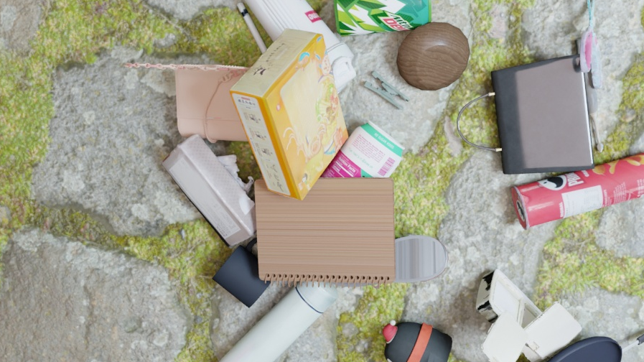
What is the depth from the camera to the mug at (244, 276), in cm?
107.9
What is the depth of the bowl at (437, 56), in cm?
101.8
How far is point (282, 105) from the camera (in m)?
0.895
